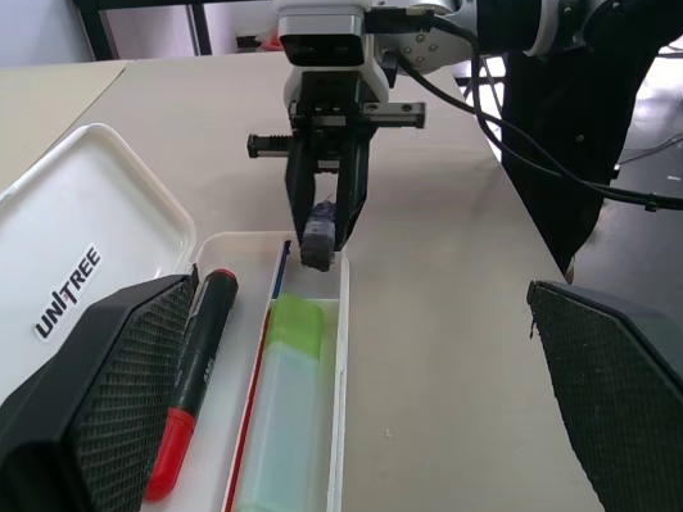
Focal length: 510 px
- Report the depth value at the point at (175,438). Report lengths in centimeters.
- approx. 20.1 centimetres
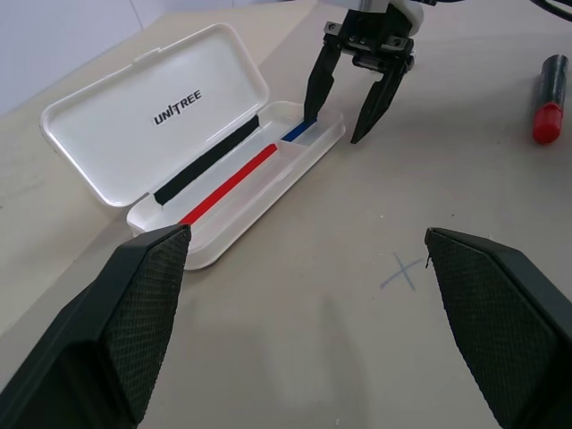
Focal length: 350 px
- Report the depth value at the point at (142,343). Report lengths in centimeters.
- approx. 6.9 centimetres
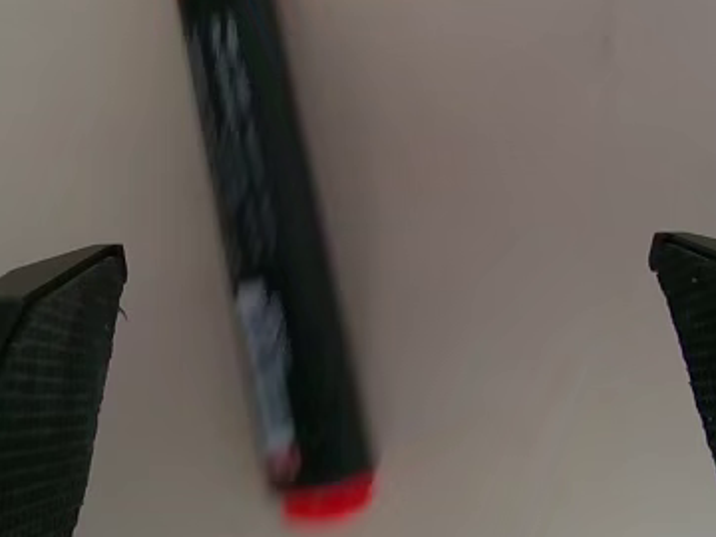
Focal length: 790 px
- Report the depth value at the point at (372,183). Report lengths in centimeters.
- approx. 16.1 centimetres
